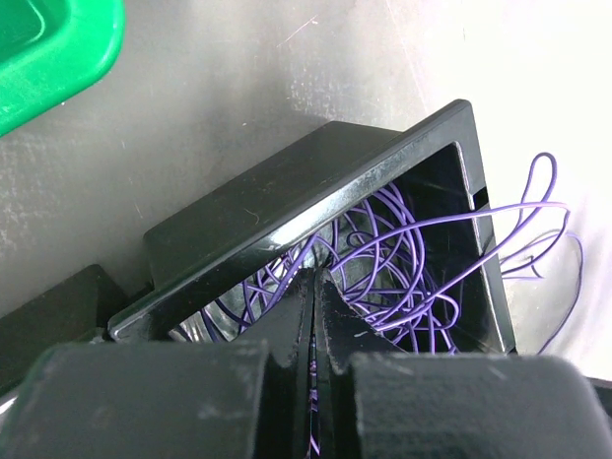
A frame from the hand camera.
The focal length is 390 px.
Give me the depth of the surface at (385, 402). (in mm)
About 31 millimeters from the camera.

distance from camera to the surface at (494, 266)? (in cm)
Depth: 14.9 centimeters.

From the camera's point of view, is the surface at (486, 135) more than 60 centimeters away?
nope

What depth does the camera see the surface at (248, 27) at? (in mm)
About 156 millimeters from the camera.

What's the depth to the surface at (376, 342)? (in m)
The camera is 0.083 meters from the surface at (376, 342).

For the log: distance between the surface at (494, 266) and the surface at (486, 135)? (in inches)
They're about 4.6 inches apart.

